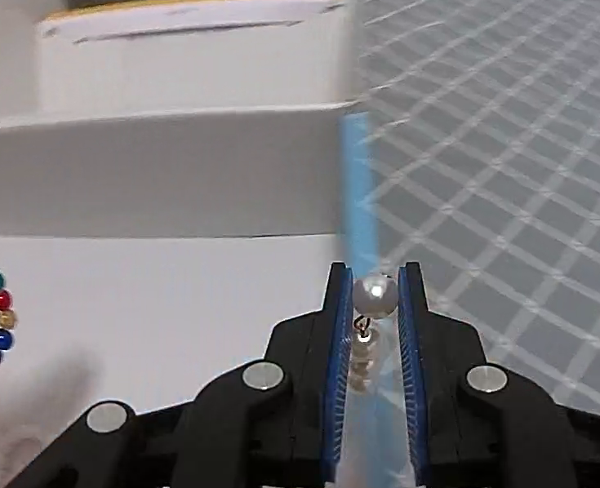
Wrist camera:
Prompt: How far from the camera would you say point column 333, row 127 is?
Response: 26.4 cm

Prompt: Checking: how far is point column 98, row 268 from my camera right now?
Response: 35.6 cm

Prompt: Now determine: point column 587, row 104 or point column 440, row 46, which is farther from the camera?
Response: point column 440, row 46

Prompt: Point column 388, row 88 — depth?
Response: 48.7 cm

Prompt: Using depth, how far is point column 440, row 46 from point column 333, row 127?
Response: 34.3 cm

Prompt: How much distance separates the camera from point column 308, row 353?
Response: 9.4 cm

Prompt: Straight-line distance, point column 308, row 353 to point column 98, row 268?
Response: 30.4 cm

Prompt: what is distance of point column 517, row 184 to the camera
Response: 39.3 cm

